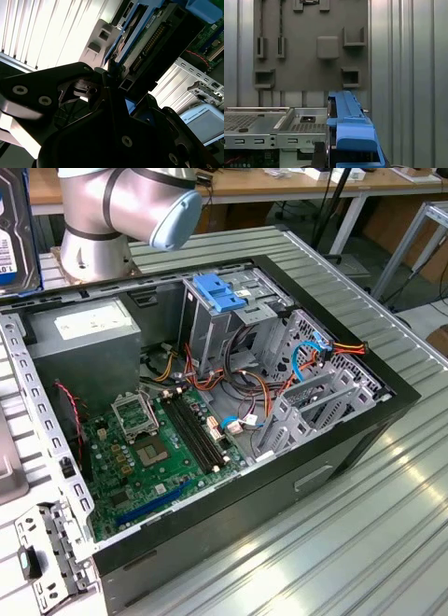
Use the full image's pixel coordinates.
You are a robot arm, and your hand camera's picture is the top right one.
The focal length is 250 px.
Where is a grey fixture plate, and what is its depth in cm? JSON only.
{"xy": [309, 27], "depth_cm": 45.2}
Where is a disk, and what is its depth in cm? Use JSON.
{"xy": [350, 136], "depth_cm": 11.4}
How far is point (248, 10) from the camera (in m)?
0.458
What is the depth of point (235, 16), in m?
0.457
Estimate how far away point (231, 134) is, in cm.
28.3
